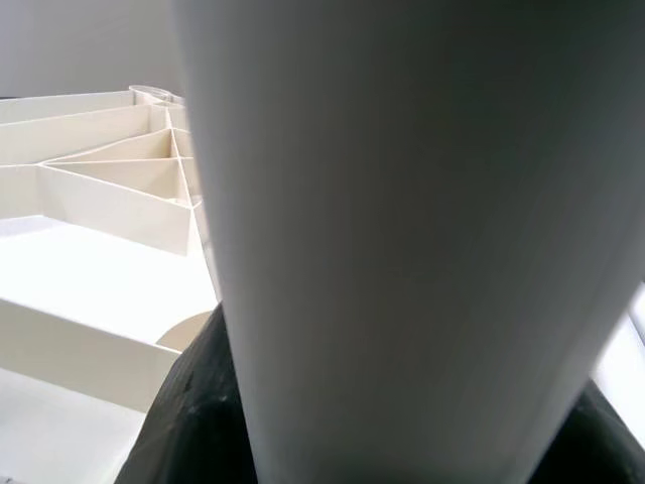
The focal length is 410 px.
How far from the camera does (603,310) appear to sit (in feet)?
0.245

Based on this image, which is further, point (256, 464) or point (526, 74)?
point (256, 464)

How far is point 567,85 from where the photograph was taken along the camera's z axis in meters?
0.042

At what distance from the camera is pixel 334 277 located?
0.051m

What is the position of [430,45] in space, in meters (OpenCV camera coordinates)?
(0.010, -0.018, 0.039)

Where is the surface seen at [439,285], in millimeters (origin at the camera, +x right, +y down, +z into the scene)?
(14, 6, 49)

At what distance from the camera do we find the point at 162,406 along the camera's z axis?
0.199ft

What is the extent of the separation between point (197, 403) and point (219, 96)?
0.042 metres

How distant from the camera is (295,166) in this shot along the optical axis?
48 millimetres

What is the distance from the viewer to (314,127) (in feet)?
0.149

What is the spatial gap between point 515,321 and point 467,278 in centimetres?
1.1

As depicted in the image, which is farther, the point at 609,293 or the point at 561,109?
the point at 609,293

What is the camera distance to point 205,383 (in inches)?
2.40

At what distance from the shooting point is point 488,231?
0.155 feet

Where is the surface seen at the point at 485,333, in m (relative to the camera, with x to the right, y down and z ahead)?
(0.021, 0.013, 0.053)

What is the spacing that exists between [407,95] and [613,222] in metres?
0.036

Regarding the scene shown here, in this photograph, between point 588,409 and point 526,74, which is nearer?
point 526,74

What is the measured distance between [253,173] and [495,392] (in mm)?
45

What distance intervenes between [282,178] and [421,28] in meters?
0.022

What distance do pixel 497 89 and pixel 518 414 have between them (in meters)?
0.047

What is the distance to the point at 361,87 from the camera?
0.042 metres
